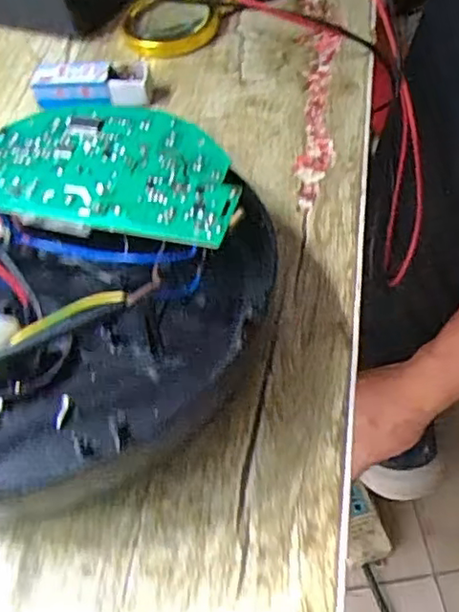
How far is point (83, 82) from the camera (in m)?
0.387
